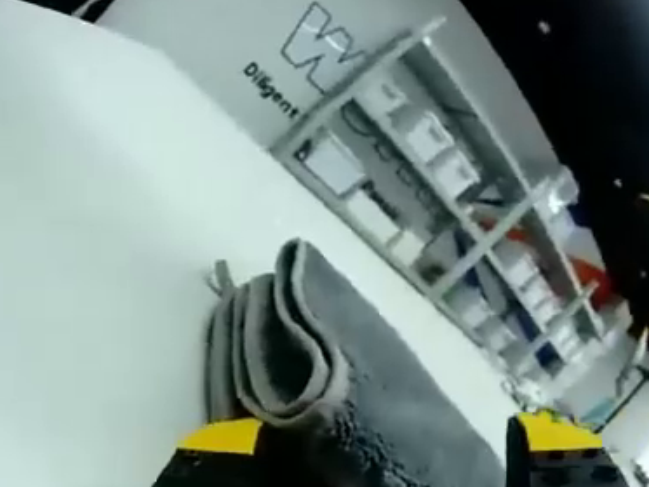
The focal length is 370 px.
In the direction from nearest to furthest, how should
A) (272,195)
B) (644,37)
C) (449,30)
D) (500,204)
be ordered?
(272,195) < (644,37) < (449,30) < (500,204)

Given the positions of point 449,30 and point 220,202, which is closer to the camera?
point 220,202

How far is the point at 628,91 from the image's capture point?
2.135 metres

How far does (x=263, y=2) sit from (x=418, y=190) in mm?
2145

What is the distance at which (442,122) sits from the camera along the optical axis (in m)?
3.051

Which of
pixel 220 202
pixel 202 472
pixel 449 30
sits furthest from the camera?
pixel 449 30

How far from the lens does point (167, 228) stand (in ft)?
0.824

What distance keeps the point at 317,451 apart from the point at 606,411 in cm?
241.6

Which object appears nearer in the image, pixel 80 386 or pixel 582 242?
pixel 80 386

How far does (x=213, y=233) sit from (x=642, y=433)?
6172 mm

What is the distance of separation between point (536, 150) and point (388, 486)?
4.230m

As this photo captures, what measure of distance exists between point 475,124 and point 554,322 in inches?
103.61

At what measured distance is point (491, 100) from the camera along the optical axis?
316.8 centimetres

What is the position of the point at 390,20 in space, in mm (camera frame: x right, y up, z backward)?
(480, 1889, -2666)

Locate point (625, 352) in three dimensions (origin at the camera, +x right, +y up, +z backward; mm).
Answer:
(4815, -1773, -4320)

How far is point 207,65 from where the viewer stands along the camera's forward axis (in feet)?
8.191

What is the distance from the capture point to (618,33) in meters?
1.819

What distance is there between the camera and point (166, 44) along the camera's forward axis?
7.734 ft

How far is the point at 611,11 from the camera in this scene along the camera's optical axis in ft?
5.624

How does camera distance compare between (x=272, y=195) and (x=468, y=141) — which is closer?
(x=272, y=195)

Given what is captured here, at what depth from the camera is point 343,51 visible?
2695 millimetres

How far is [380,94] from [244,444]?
273.2 centimetres

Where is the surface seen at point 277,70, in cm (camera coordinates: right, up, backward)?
(-40.4, 133.5, -264.0)
